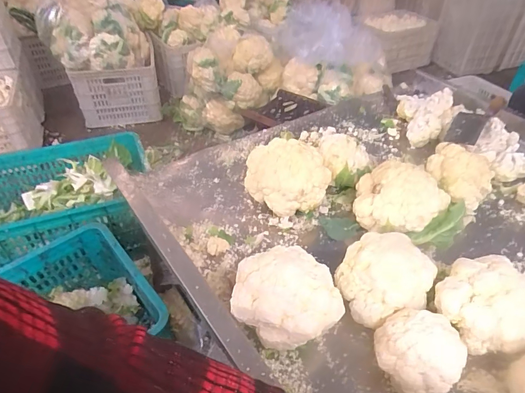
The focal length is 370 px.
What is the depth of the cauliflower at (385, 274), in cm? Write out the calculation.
Endpoints: (333, 275), (437, 275)
Real size ≈ 17.0 cm
Apparent size = 437 - 333 = 104 px
Distance from the camera = focal length × real size / apparent size = 370 × 17.0 / 104 = 60.5 cm
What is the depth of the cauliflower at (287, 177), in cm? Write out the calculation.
Endpoints: (244, 177), (331, 177)
Real size ≈ 19.0 cm
Apparent size = 331 - 244 = 87 px
Distance from the camera = focal length × real size / apparent size = 370 × 19.0 / 87 = 80.8 cm
